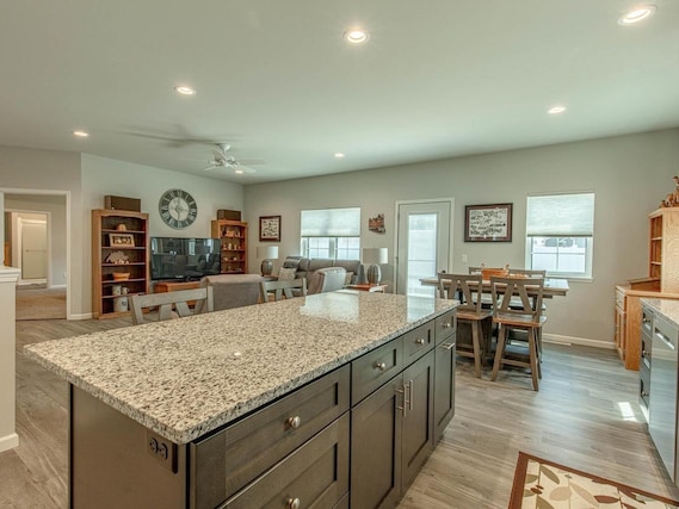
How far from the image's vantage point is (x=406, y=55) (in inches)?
105

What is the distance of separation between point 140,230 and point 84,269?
111 cm

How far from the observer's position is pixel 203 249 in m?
7.26

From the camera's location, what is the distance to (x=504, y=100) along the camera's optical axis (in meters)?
3.44

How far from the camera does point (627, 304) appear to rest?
370cm

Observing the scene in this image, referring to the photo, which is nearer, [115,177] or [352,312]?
[352,312]

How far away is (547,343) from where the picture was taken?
473cm

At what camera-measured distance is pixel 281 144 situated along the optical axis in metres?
5.07

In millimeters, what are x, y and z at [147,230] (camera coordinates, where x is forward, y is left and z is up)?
(6458, 3512, 436)

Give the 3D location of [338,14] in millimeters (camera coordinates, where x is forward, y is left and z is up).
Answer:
(2219, 8, 1507)

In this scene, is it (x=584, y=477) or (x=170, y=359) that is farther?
(x=584, y=477)

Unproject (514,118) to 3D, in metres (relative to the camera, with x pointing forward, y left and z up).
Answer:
(3.90, -1.94, 1.50)

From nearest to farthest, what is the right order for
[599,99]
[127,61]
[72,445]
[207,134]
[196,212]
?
[72,445] < [127,61] < [599,99] < [207,134] < [196,212]

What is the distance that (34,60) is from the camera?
281 cm

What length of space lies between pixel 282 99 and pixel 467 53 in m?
1.76

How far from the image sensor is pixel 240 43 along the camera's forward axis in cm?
255

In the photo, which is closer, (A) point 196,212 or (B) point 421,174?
(B) point 421,174

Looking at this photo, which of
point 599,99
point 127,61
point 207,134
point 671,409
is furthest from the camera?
point 207,134

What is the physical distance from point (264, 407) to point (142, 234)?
6.60m

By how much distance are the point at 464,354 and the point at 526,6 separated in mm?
2944

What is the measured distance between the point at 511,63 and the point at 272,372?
2.96m

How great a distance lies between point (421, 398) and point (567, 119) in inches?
145

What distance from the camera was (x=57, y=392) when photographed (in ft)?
9.98
